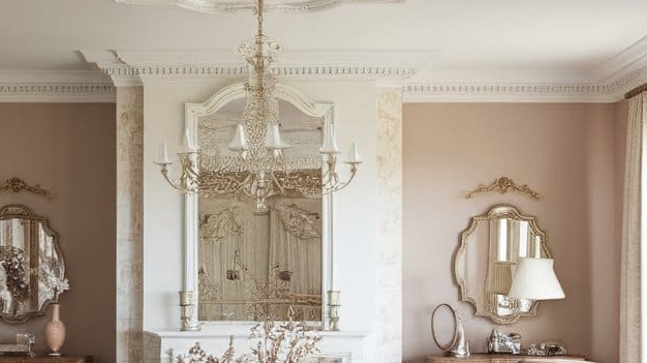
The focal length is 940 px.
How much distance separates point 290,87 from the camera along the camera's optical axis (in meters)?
7.33

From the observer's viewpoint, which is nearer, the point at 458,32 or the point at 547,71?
the point at 458,32

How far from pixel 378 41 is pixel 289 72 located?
757mm

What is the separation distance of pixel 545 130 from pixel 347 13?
8.69ft

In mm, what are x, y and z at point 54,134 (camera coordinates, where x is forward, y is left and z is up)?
(7890, 2293, 397)

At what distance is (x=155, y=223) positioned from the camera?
712 centimetres

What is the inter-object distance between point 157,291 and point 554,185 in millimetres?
3485

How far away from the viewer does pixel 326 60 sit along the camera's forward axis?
7.29m

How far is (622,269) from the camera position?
7.48 m

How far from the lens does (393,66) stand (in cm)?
735

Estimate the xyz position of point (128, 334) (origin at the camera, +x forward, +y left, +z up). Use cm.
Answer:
(720, 153, -120)

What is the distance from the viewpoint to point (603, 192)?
8.12 m

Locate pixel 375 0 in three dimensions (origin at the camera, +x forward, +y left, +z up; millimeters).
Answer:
(5954, -317, 1116)

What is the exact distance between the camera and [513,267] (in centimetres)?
792

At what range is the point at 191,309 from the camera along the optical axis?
23.1 ft

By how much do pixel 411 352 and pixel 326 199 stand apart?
1.58m

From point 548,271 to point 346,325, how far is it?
165 cm

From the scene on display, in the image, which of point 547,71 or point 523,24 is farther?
point 547,71

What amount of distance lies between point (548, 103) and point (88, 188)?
3.98 metres

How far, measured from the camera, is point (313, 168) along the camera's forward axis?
7.28 meters
